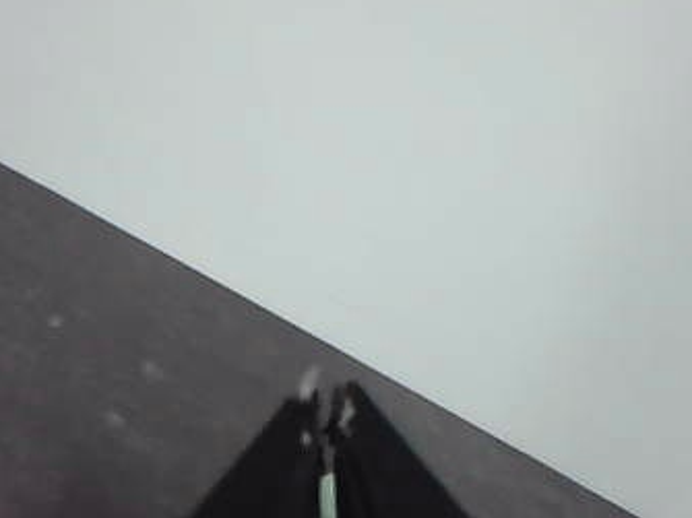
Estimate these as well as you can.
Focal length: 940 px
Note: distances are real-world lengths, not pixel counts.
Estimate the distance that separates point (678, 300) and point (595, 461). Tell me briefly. My estimate is 0.171 metres.
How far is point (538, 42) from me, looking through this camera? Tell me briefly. Depth: 0.739 metres.
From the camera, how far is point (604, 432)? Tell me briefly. Somewhere near 0.882 metres.
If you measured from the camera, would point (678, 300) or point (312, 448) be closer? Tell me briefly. Point (312, 448) sits closer.
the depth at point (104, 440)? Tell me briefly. Roughly 0.485 metres from the viewpoint.
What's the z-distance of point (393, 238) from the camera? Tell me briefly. The depth is 0.782 metres.
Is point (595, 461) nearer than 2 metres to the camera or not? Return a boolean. True
